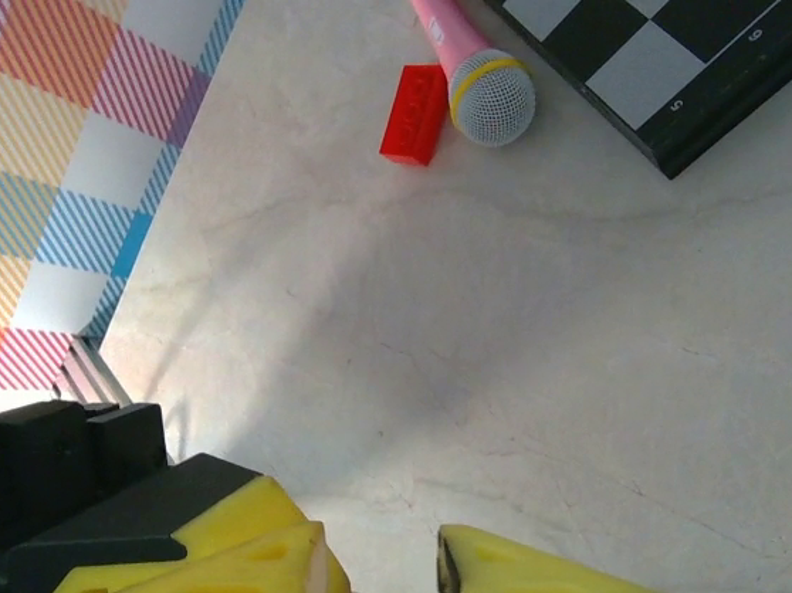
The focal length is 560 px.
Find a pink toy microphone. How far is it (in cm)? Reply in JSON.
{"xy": [490, 85], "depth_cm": 32.2}
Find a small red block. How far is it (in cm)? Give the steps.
Pixel: (422, 100)
Edges: (404, 163), (431, 66)
Size in pixels = sqrt((431 - 404)**2 + (163 - 66)**2) = 101 px
Physical size ~ 6.7 cm
Depth = focal length * physical size / size in pixels = 560 * 6.7 / 101 = 37.1 cm
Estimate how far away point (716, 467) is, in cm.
27.9
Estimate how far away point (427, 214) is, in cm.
39.5
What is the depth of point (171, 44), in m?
0.578
